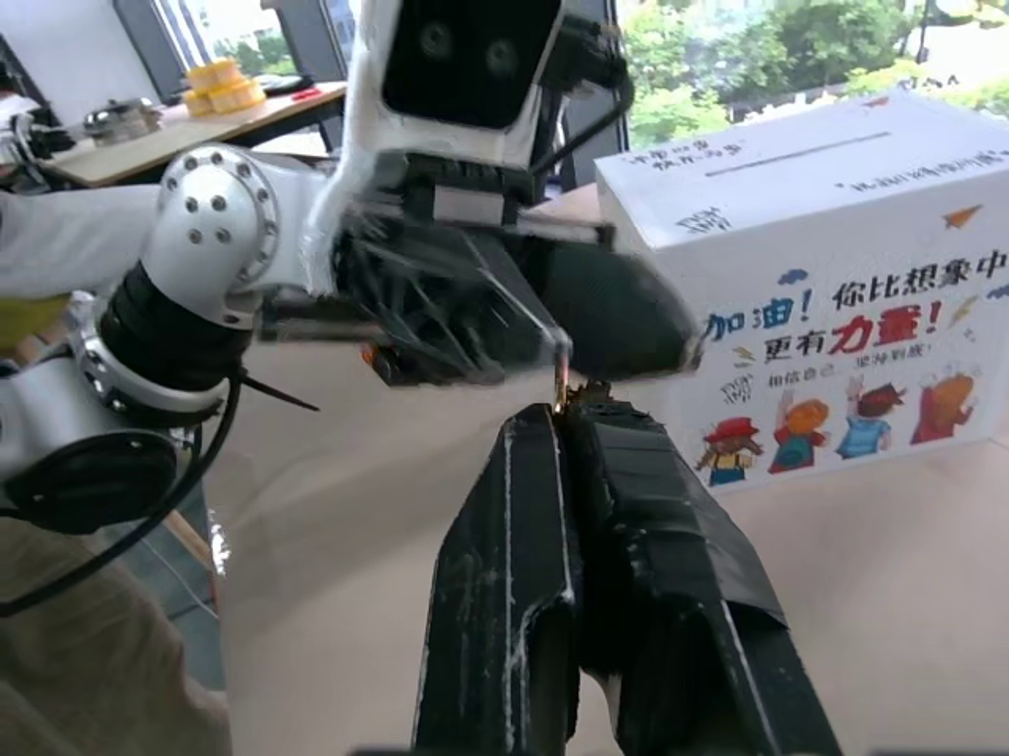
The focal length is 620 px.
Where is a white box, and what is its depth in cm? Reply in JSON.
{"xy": [831, 237], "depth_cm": 25.8}
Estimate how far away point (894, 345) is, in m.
0.28
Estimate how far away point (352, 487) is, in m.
0.38
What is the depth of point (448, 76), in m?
0.15
